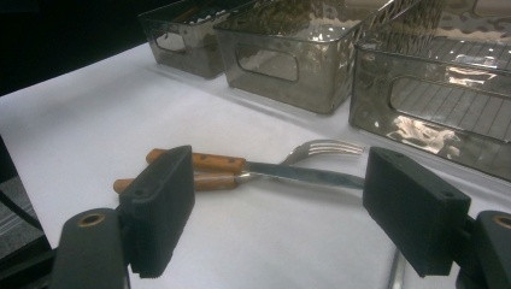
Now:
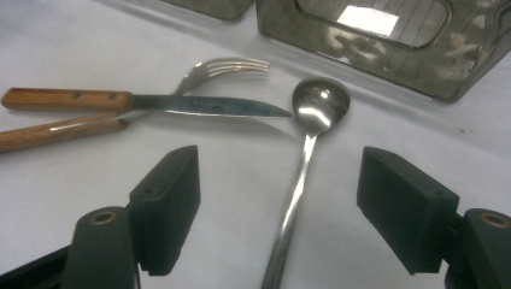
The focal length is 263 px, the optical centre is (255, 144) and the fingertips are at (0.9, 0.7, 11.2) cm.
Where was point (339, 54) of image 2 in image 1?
[424, 144]
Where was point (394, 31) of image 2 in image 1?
[480, 129]
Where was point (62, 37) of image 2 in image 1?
[190, 118]
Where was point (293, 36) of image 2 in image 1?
[381, 128]
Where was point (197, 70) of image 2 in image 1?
[300, 148]
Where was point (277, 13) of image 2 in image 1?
[368, 110]
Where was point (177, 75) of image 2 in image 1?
[279, 151]
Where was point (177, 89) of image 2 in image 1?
[284, 161]
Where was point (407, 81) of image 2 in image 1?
[503, 173]
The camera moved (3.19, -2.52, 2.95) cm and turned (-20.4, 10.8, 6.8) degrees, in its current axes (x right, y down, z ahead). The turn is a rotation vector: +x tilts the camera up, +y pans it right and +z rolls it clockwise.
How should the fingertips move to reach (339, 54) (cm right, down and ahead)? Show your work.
Same point in image 1: (424, 144)
Lens distortion: small, but the parallax is too slight for a reliable depth
Depth by eye ≈ 18.1 cm
Right of the camera = (x - centre x) × depth / focal length = (339 - 255) × 18.1 / 263 = 5.8 cm
Down from the camera = (y - centre y) × depth / focal length = (54 - 144) × 18.1 / 263 = -6.2 cm
From the fingertips = (right, down, depth) - fingertips = (5.8, -6.2, 18.1) - (0.9, 0.7, 11.2) = (4.9, -6.9, 6.9) cm
Is that point where the fingertips would close? no
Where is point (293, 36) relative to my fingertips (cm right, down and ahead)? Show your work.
Same point in image 1: (381, 128)
Lens distortion: small
Without the rotation = (381, 128) rotated by (20.4, -10.8, -6.8) degrees = (325, 19)
Disparity in x = 325 - 293 = 32 px
Pixels from centre = 325 - 255 = 70 px
Depth = (focal length × move right - pixels from centre × move ahead) / disparity = (263 × 3.19 - 70 × 2.95) / 32 = (838.97 - 206.5) / 32 = 632.47 / 32 = 19.8 cm
Right of the camera = (x - centre x) × depth / focal length = (293 - 255) × 19.8 / 263 = 2.9 cm
Down from the camera = (y - centre y) × depth / focal length = (36 - 144) × 19.8 / 263 = -8.1 cm
From the fingertips = (right, down, depth) - fingertips = (2.9, -8.1, 19.8) - (0.9, 0.7, 11.2) = (2.0, -8.8, 8.6) cm
Is that point where the fingertips would close? no
